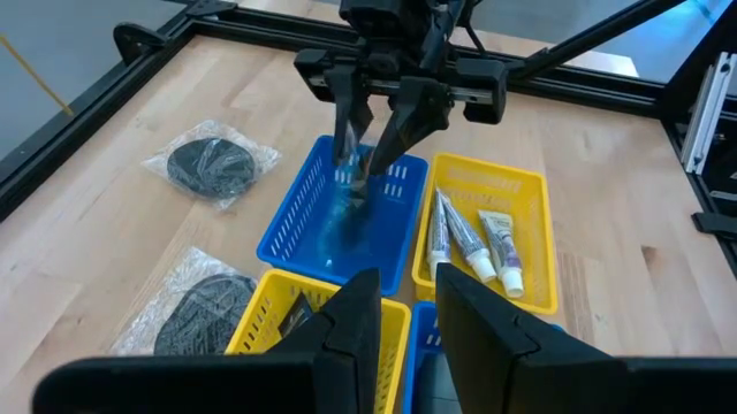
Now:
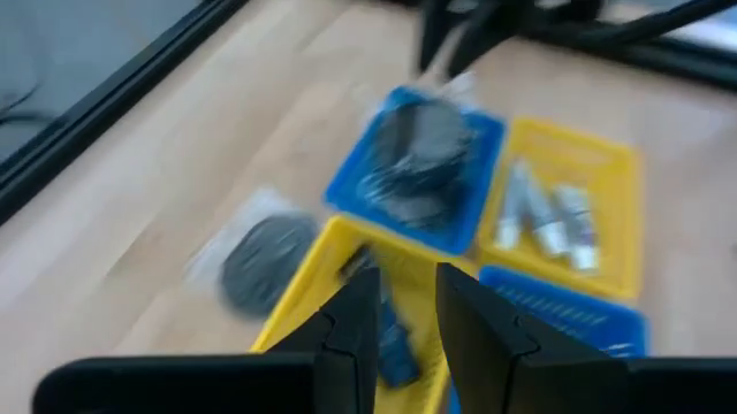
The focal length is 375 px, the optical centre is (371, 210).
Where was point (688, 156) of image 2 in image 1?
[592, 172]
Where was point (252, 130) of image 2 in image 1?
[183, 189]
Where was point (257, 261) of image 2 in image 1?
[194, 326]
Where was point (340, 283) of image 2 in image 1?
[282, 335]
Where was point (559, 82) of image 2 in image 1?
hidden
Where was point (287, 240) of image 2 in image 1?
[223, 301]
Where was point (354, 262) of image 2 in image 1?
[293, 314]
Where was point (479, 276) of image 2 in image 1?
[413, 313]
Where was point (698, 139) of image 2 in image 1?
[599, 156]
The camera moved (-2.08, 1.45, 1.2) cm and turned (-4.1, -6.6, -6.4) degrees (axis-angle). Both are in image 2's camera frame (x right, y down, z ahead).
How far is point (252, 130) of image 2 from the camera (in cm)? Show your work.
In image 1: (183, 189)
Lens distortion: small
With the camera's turn undone = (183, 189) rotated by (4.1, 6.6, 6.4) degrees = (238, 146)
Parallax in y = 146 - 130 = 16 px
Pixels from centre = 146 - 210 = -64 px
Depth = (focal length * move down - pixels from centre * move ahead) / parallax = (375 * 1.45 - (-64) * 1.2) / 16 = (543.75 - (-76.8)) / 16 = 620.55 / 16 = 38.8 cm
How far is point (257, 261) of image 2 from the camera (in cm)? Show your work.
In image 1: (194, 326)
Lens distortion: small
With the camera's turn undone = (194, 326) rotated by (4.1, 6.6, 6.4) degrees = (237, 276)
Parallax in x = 237 - 257 = -20 px
Pixels from centre = 237 - 371 = -134 px
Depth = (focal length * move right - pixels from centre * move ahead) / parallax = (375 * (-2.08) - (-134) * 1.2) / (-20) = (-780 - (-160.8)) / (-20) = -619.2 / (-20) = 31.0 cm
